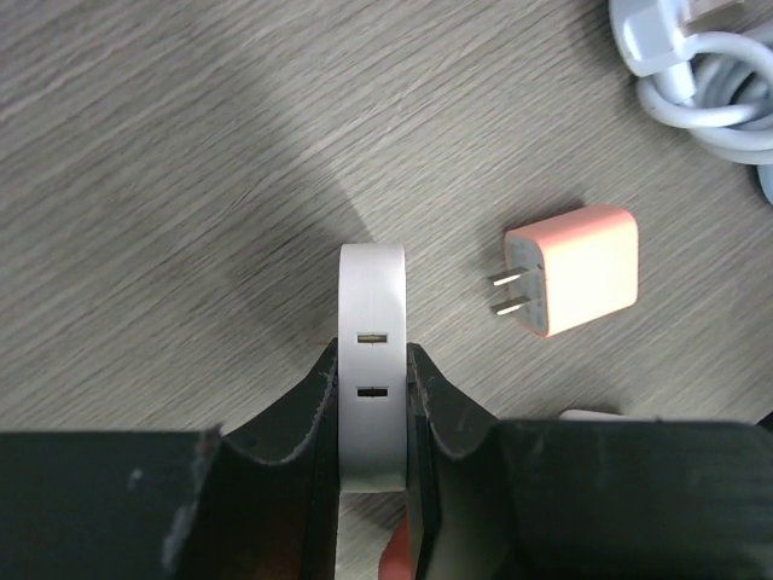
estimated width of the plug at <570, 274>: 50 mm.
